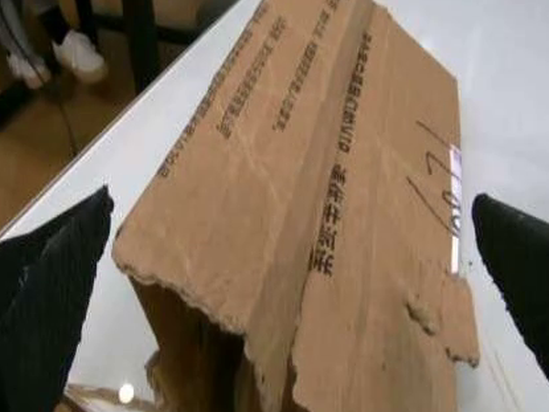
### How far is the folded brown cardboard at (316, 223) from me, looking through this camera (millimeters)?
130 millimeters

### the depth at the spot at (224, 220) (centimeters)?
10.0 centimeters

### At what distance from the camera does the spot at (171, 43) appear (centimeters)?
184.1 centimeters

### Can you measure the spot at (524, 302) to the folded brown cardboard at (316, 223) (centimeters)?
5.5 centimeters

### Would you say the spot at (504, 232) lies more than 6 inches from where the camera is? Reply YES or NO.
NO

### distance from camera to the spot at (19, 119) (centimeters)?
165.0 centimeters

